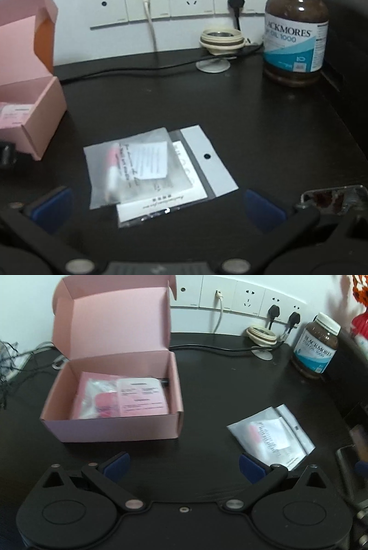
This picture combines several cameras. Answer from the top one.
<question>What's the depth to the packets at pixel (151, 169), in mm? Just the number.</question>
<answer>267</answer>
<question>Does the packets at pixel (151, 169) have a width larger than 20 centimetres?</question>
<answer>Nope.</answer>
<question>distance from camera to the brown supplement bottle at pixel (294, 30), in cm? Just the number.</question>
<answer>30.4</answer>
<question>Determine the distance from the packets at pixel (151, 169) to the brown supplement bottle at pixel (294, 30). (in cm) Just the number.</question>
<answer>26.0</answer>
